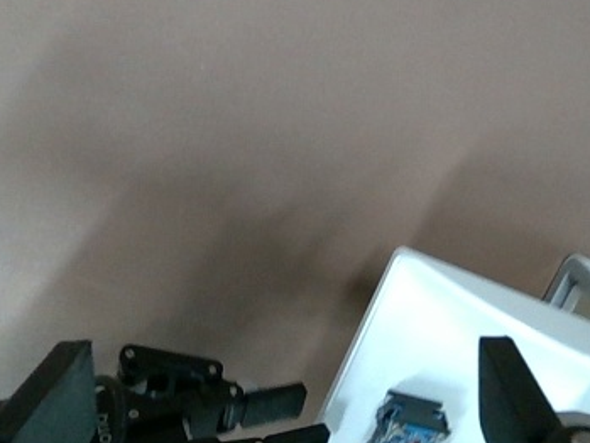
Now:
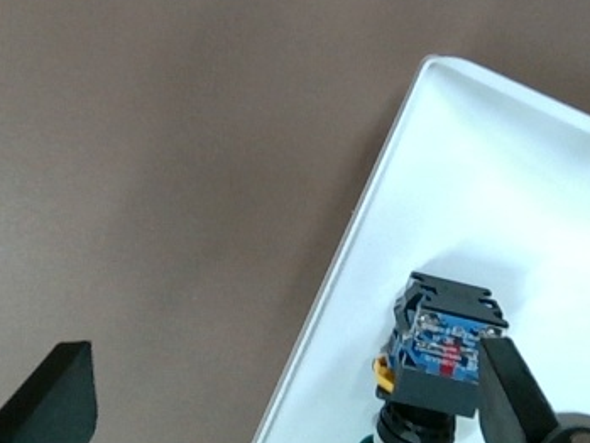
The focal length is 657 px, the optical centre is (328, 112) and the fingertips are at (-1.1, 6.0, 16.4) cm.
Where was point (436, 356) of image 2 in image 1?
out of view
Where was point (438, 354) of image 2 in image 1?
out of view
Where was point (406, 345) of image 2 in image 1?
out of view
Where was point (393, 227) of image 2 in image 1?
[375, 361]
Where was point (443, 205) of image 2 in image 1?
[409, 346]
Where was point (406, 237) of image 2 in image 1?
[384, 367]
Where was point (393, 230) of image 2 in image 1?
[375, 363]
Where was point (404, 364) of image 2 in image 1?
out of view
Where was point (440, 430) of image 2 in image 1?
out of view
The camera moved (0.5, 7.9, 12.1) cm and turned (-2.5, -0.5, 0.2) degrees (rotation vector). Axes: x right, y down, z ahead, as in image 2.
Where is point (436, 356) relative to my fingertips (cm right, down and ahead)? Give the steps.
In image 1: out of view, so can't triangulate
Estimated depth ≈ 22.7 cm
Right of the camera = (x - centre x) · depth / focal length = (436 - 328) · 22.7 / 657 = 3.7 cm
Down from the camera = (y - centre y) · depth / focal length = (356 - 112) · 22.7 / 657 = 8.4 cm
Offset = (right, down, depth) - fingertips = (3.7, 8.4, 22.7) - (-1.1, 6.0, 16.4) = (4.8, 2.4, 6.3) cm
Would closing now pinch that exact spot? no
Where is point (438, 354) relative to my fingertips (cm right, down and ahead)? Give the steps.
In image 1: out of view, so can't triangulate
Estimated depth ≈ 22.7 cm
Right of the camera = (x - centre x) · depth / focal length = (438 - 328) · 22.7 / 657 = 3.8 cm
Down from the camera = (y - centre y) · depth / focal length = (354 - 112) · 22.7 / 657 = 8.4 cm
Offset = (right, down, depth) - fingertips = (3.8, 8.4, 22.7) - (-1.1, 6.0, 16.4) = (4.9, 2.4, 6.3) cm
Would closing now pinch that exact spot? no
